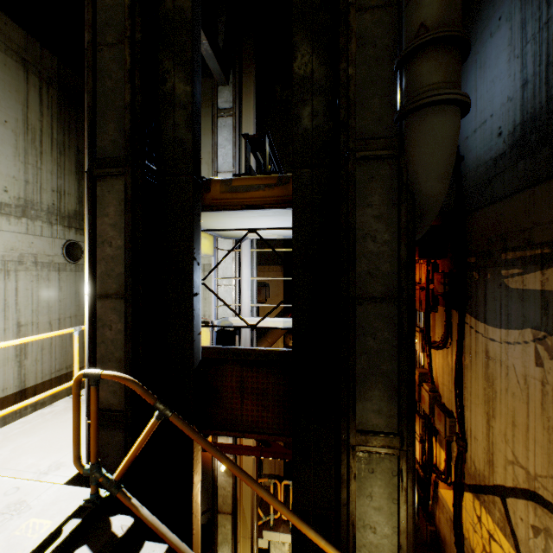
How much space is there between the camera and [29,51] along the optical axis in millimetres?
8336

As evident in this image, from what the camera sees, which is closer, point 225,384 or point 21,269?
point 225,384

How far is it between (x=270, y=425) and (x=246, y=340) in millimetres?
3232

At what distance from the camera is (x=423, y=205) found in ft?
9.32

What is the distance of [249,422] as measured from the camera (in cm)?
373

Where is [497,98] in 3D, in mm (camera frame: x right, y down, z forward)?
(3749, -3030, 4695)

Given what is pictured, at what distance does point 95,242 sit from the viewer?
333cm

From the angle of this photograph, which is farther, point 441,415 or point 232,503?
point 232,503

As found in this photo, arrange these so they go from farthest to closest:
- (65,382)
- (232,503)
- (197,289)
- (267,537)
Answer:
1. (65,382)
2. (267,537)
3. (232,503)
4. (197,289)

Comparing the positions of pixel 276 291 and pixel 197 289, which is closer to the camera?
pixel 197 289

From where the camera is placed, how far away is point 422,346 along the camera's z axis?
7.76 metres

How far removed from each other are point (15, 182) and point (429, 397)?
41.8 ft

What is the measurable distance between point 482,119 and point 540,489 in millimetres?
5968

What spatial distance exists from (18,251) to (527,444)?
12.2 meters

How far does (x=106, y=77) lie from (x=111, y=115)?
47 cm

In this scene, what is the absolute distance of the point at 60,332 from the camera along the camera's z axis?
4984 mm

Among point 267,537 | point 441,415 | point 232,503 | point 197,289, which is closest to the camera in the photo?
point 197,289

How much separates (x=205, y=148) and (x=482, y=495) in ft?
39.2

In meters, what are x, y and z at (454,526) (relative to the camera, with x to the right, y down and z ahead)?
(3.88, 5.46, 6.04)

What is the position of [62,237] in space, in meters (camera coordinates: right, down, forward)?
(-7.27, -1.34, 9.40)

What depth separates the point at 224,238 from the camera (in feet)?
22.0

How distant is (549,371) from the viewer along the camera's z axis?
3.62 m

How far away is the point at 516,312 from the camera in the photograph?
167 inches
